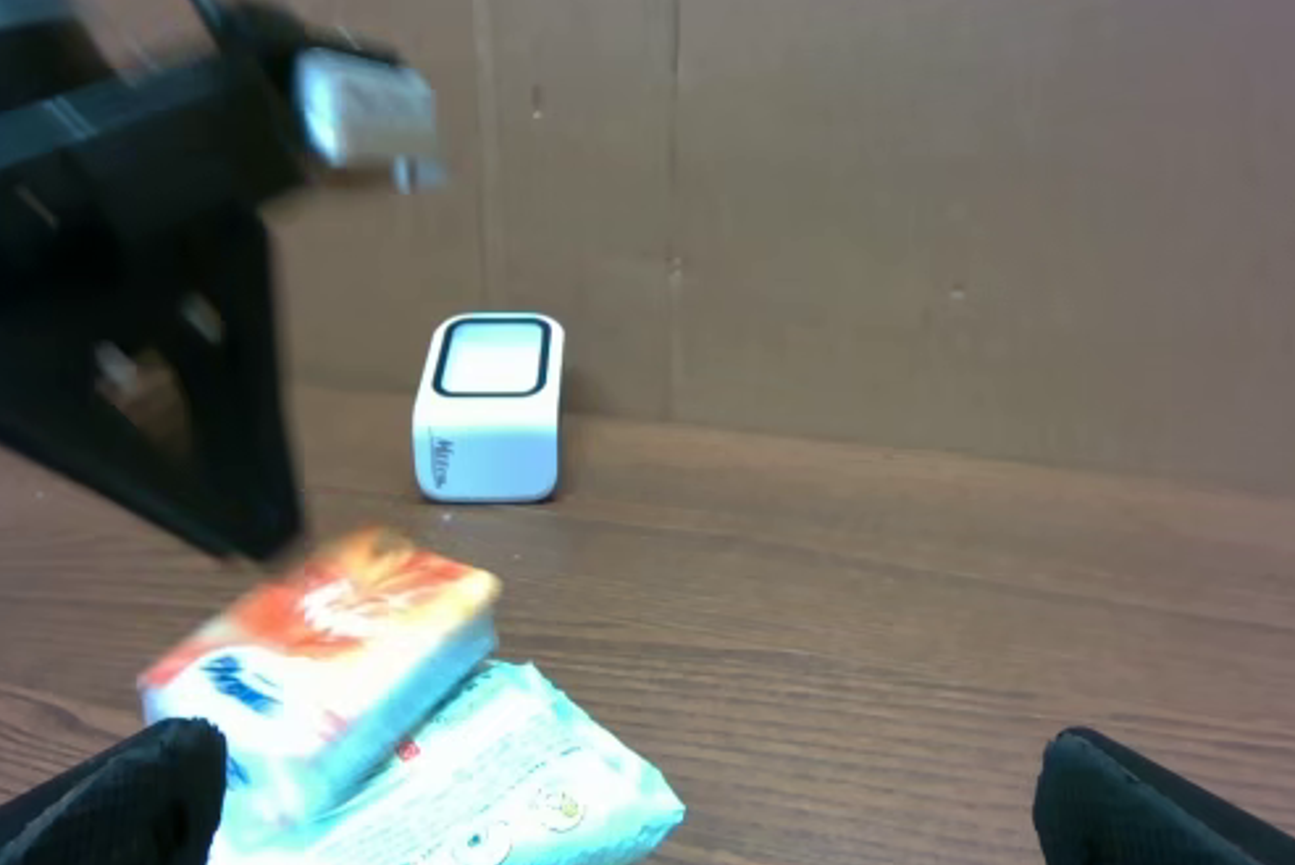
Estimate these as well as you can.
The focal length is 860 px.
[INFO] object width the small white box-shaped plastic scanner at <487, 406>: 8.7cm
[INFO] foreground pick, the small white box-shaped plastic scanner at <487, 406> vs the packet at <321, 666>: the packet
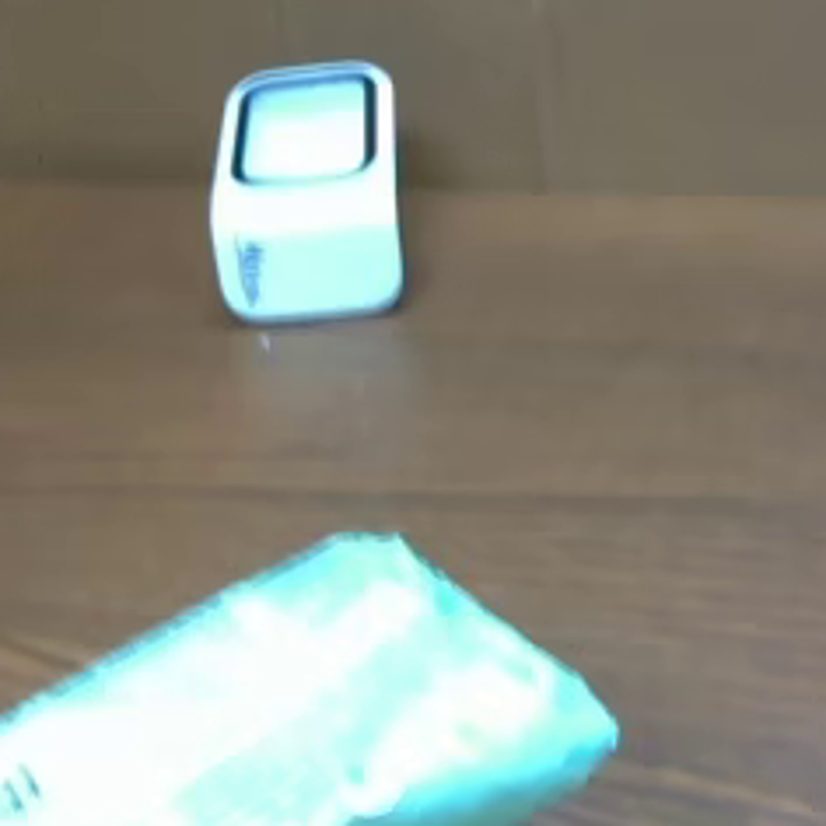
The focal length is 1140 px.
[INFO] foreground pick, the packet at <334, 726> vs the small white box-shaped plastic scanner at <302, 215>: the packet
